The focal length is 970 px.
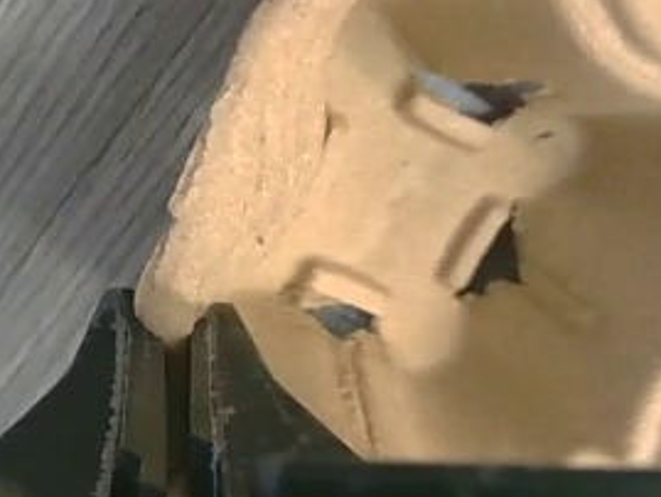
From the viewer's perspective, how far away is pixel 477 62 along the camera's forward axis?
0.516ft

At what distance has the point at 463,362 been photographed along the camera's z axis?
184 millimetres

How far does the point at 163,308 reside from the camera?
125mm

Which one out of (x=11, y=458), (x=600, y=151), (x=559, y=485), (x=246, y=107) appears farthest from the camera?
(x=600, y=151)

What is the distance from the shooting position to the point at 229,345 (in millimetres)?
119

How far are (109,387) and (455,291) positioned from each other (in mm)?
95

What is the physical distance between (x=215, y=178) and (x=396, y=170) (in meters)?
0.055

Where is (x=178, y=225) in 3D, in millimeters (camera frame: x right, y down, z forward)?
(-20, -3, 125)

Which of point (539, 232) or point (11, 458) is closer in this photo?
point (11, 458)

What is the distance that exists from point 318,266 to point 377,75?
0.035 metres

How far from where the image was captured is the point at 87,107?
0.167 metres

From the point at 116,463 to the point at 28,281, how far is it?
100mm

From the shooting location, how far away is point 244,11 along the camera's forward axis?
168 millimetres

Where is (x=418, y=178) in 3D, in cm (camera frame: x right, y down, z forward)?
(1.5, -1.2, 17.3)

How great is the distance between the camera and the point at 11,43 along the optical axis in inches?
6.28

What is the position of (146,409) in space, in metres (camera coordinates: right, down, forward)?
(-0.019, 0.016, 0.098)

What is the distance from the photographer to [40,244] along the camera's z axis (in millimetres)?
173

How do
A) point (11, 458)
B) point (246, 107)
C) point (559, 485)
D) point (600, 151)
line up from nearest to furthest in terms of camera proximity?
point (559, 485) → point (11, 458) → point (246, 107) → point (600, 151)

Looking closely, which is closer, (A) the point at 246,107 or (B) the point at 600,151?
(A) the point at 246,107

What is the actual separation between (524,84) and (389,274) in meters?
0.041

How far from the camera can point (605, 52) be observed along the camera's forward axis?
0.144 metres

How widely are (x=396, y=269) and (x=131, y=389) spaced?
0.277 ft
